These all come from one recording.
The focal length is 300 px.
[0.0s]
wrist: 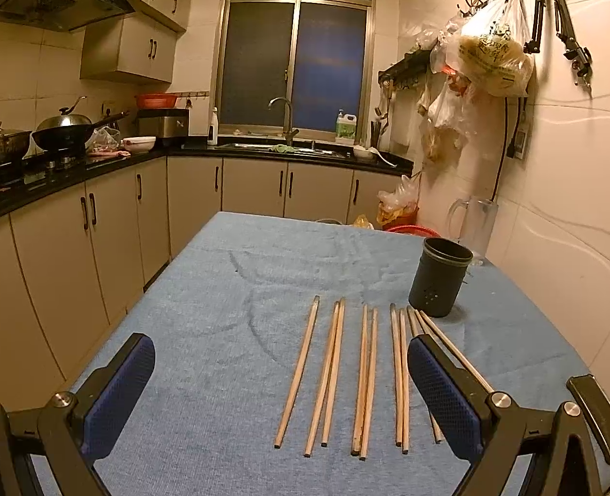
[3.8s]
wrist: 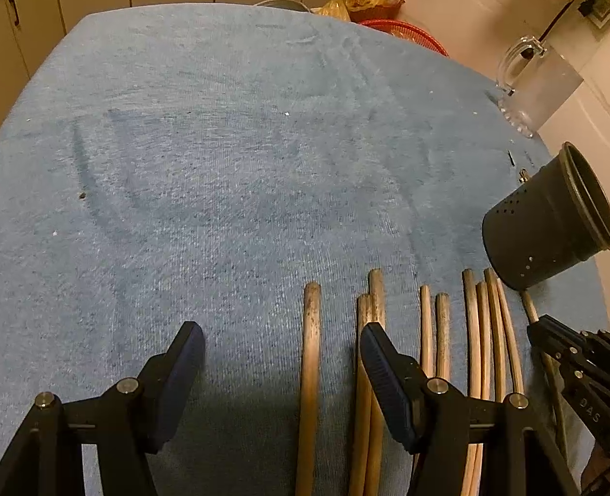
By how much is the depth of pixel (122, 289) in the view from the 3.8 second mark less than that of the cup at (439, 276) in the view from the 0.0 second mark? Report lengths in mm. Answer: 270 millimetres.
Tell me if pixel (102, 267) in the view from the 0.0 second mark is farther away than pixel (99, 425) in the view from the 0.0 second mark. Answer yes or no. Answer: Yes.
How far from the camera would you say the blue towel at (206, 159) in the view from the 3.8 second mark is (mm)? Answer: Approximately 164 millimetres.
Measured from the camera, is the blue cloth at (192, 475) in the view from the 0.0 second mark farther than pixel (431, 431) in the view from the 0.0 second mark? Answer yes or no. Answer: No.
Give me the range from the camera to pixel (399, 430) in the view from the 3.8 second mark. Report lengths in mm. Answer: Approximately 69 millimetres.
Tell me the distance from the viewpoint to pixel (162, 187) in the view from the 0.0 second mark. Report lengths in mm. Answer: Approximately 1565 millimetres.
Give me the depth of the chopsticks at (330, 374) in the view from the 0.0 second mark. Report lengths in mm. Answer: Approximately 288 millimetres.
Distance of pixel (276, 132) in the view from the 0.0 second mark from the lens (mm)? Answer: Approximately 2106 millimetres.
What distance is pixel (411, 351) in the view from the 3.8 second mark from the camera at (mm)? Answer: Approximately 151 millimetres.
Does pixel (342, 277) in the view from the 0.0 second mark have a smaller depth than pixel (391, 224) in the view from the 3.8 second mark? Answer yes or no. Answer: No.
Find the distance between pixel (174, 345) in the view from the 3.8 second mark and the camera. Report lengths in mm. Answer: Approximately 95 millimetres.
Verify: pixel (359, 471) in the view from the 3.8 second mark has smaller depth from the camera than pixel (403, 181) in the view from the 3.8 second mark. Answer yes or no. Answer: Yes.
